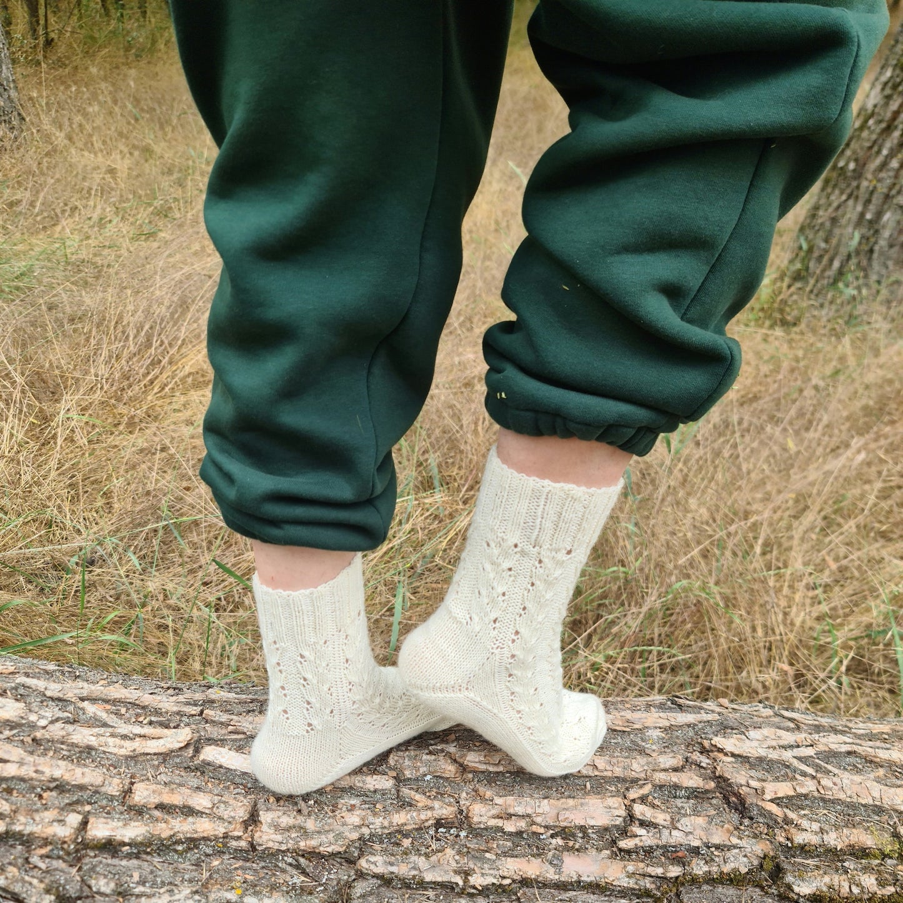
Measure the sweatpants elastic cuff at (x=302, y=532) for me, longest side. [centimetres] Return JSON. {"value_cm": 9.3}
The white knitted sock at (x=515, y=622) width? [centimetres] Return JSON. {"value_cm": 9.9}
